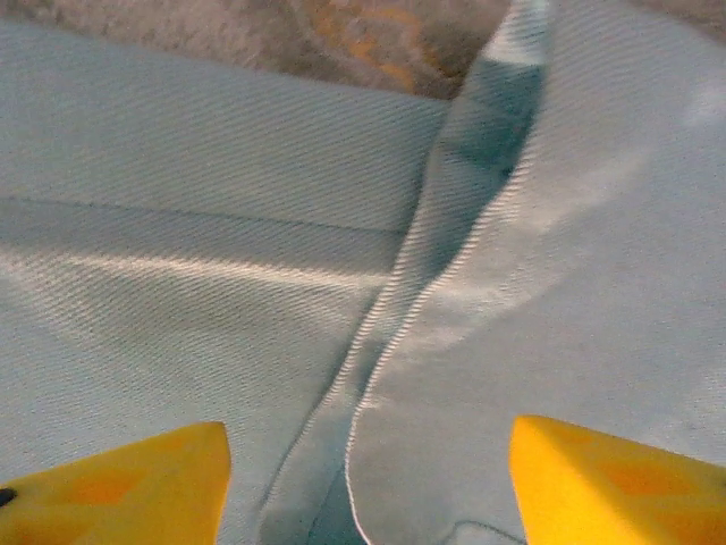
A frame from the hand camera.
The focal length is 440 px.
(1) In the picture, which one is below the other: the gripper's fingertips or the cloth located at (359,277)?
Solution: The gripper's fingertips.
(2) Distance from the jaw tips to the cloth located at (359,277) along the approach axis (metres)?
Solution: About 0.049 meters.
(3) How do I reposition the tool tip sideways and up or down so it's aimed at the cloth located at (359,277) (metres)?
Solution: 0.003 meters to the left / 0.015 meters up.
